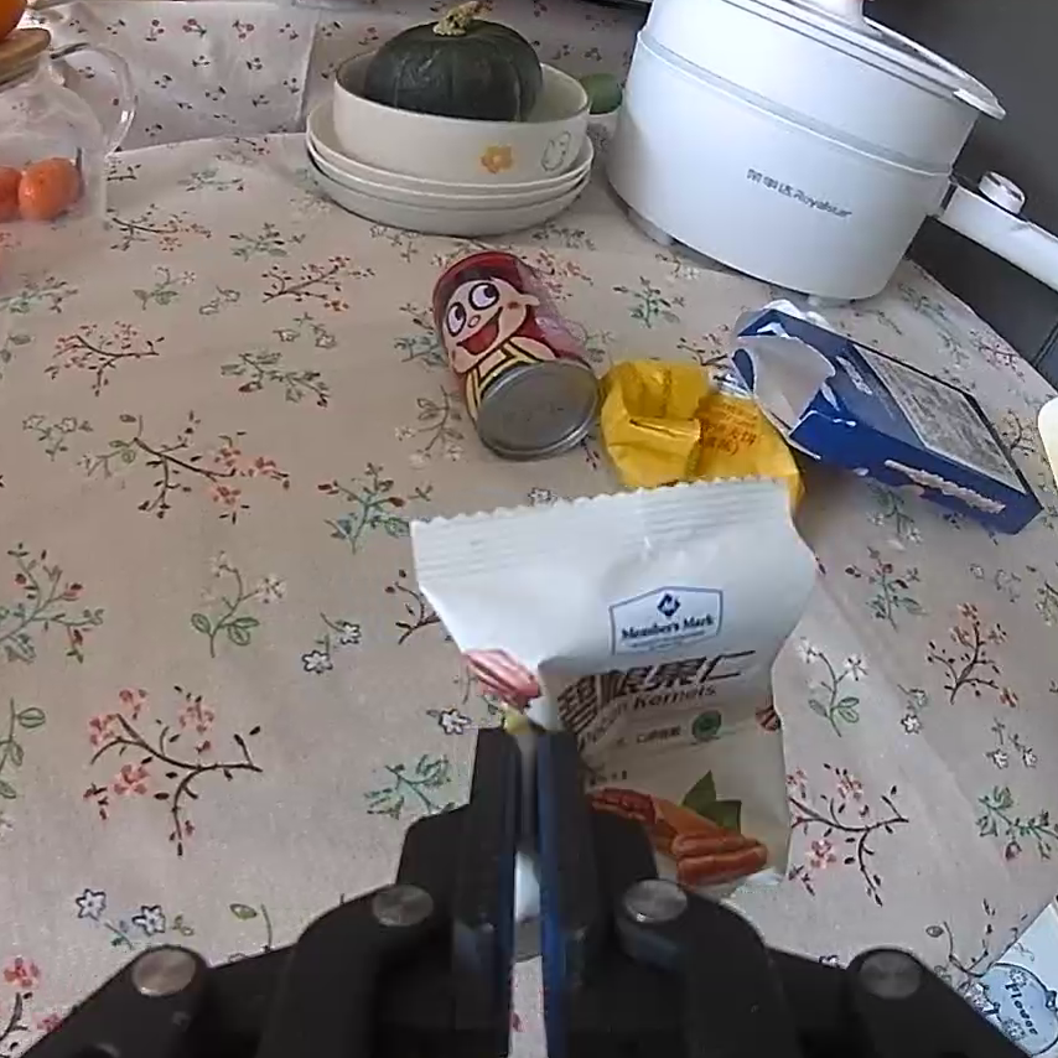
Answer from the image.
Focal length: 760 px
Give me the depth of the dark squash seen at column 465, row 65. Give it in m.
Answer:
0.345
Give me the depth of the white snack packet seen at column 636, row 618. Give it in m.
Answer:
0.123
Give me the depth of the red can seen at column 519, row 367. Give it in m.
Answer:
0.272
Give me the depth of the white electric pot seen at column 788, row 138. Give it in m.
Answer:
0.354
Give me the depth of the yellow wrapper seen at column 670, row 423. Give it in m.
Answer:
0.282
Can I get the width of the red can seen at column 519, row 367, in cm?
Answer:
4.8
